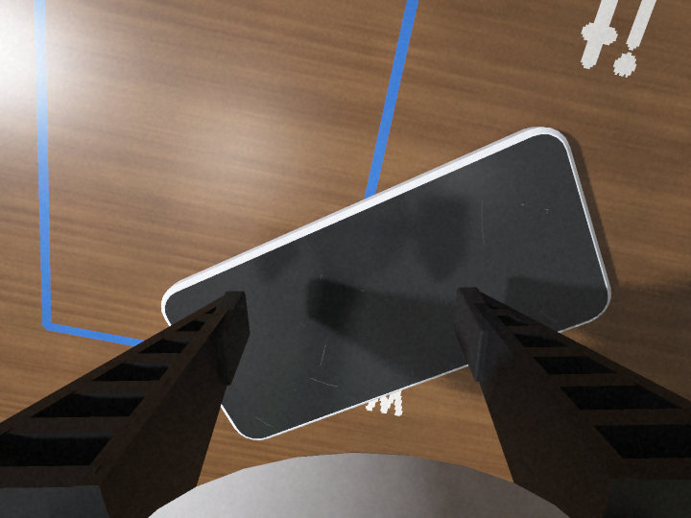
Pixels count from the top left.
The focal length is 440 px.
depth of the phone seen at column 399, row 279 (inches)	6
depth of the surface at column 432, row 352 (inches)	6
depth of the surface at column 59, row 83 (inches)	6
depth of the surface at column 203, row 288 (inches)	6
